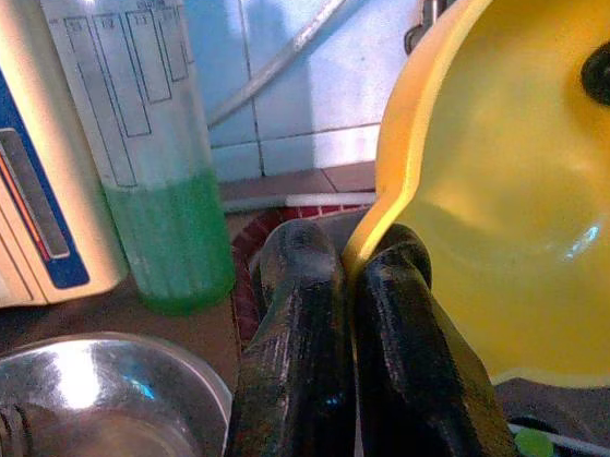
1. How much distance separates the camera from pixel (283, 3)?
0.375 m
2. What is the distance between the camera and pixel (141, 73)?
0.203 m
3. Along the viewing direction, how far away is pixel (266, 336)?
0.066 m
4. What is the distance between the camera and pixel (593, 169)?
0.155 m
5. Does the camera see pixel (8, 299) at a greater distance than pixel (26, 87)?
Yes
6. How long would a straight line from pixel (141, 73) to pixel (266, 336) be?
0.177 m
7. From pixel (8, 299), how far is pixel (593, 169)?
0.290 m
8. What's the camera depth reading for pixel (609, 80)?
0.132 m
